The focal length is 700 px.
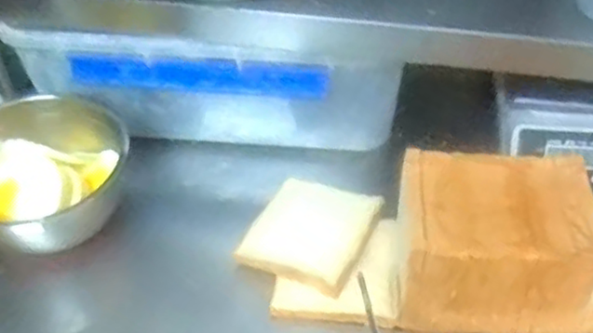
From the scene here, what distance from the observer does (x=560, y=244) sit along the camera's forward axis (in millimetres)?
547

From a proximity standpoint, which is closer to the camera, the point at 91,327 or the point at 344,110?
the point at 91,327

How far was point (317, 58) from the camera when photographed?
0.66m

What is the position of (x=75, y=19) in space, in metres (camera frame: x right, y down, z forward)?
(-0.233, -0.156, 0.755)

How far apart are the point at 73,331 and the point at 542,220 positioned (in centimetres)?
42.2

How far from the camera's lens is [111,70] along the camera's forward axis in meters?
0.71

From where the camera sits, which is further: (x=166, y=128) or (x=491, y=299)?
(x=166, y=128)

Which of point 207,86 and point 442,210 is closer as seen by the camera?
point 442,210

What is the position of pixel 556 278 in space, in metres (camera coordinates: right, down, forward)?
(0.207, 0.089, 0.551)

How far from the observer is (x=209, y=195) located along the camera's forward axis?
0.73m

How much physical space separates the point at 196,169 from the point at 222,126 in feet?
0.19

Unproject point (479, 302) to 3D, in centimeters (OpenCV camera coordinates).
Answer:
(15.6, 11.6, 58.7)

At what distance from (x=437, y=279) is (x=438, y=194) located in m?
0.07

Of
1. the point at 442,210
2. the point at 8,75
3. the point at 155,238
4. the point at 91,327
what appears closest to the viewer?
the point at 442,210

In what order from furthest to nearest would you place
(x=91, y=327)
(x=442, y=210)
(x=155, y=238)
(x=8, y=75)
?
(x=8, y=75) > (x=155, y=238) > (x=91, y=327) > (x=442, y=210)

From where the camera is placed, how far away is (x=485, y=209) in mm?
578

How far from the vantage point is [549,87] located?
2.290ft

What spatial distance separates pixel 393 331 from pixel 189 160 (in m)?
0.29

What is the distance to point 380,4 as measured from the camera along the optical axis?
689 mm

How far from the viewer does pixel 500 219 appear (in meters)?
0.57

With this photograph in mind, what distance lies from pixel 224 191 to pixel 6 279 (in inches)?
8.91

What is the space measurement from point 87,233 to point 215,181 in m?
0.14

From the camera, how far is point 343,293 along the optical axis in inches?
24.62
